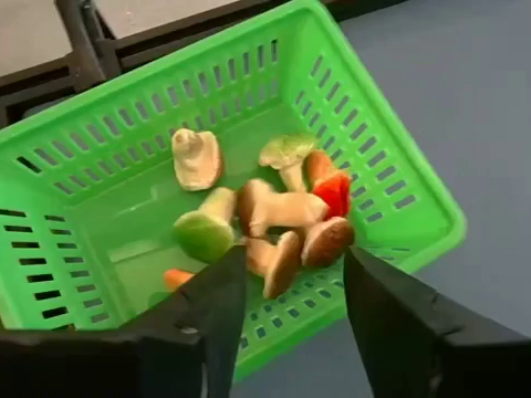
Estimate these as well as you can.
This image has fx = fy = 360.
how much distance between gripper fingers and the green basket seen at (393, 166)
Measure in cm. about 6.3 centimeters
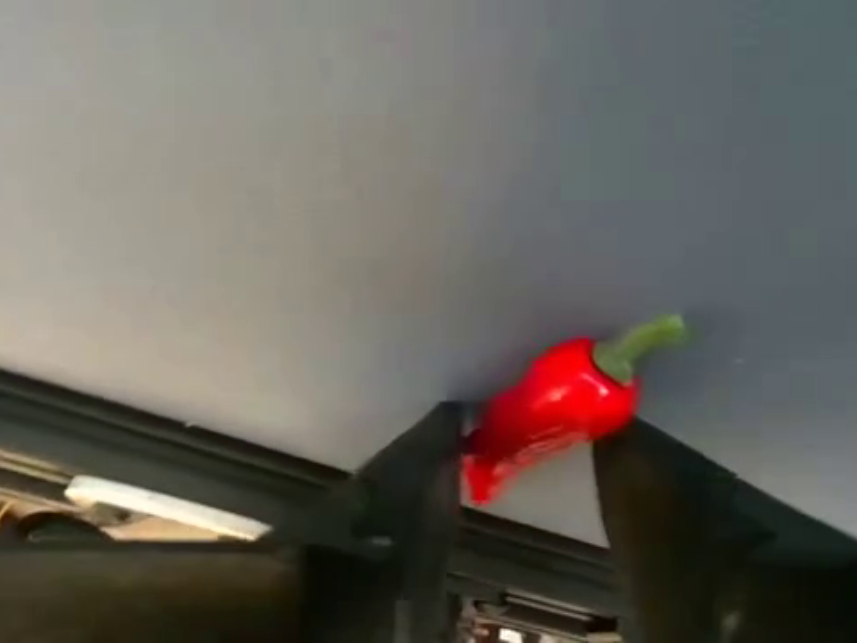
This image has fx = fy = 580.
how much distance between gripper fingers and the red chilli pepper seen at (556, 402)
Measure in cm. about 1.5 centimeters
